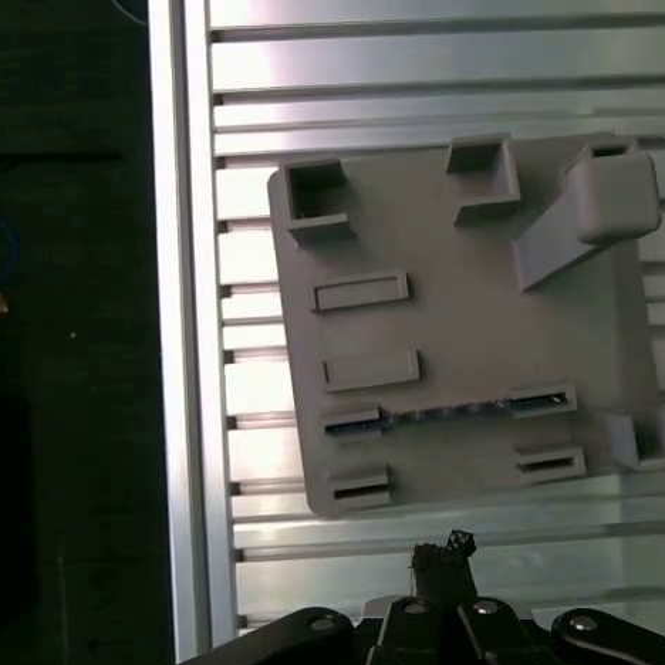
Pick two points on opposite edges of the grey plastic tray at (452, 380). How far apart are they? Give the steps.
Physical size ≈ 21.4 cm
Opposite edges: (288, 341), (642, 296)
Size in pixels = √((642 - 288)² + (341 - 296)²) = 357 px
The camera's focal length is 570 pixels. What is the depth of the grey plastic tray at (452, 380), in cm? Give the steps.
Distance from the camera = focal length · physical size / size in pixels = 570 · 21.4 / 357 = 34.2 cm
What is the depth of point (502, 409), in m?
0.316
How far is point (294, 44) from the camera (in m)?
0.346
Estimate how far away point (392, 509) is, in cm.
33.9
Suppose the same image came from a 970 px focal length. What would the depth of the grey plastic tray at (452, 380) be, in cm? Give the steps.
Distance from the camera = focal length · physical size / size in pixels = 970 · 21.4 / 357 = 58.1 cm
